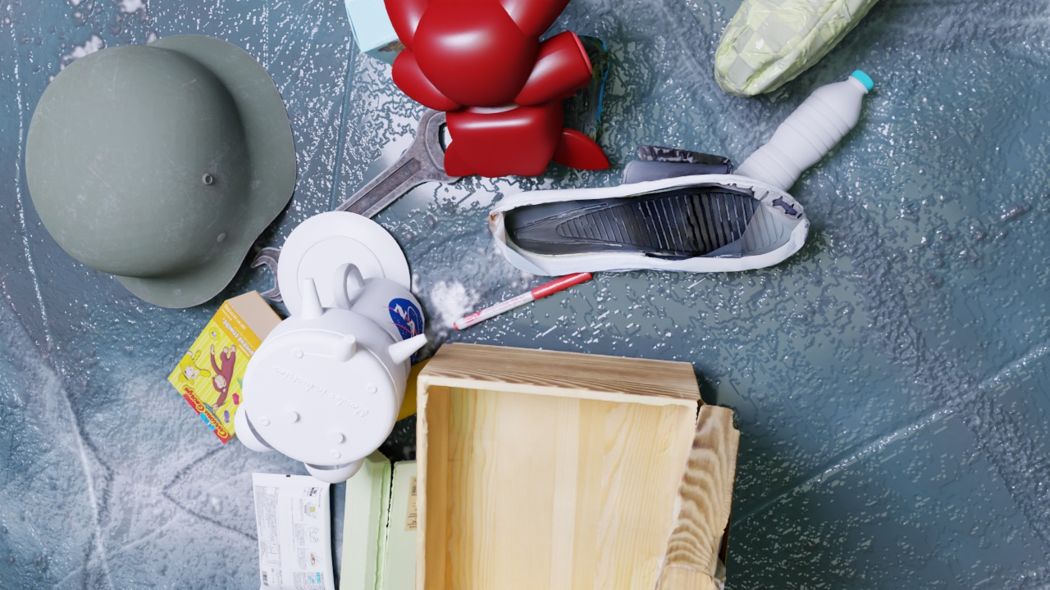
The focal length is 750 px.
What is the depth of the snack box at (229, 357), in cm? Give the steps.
Endpoints: (272, 309), (197, 413)
Actual span ≈ 12.8 cm
Apparent span = √((272 − 197)² + (413 − 309)²) = 128 px
Depth = focal length × actual span ÷ apparent span = 750 × 12.8 ÷ 128 = 75.0 cm
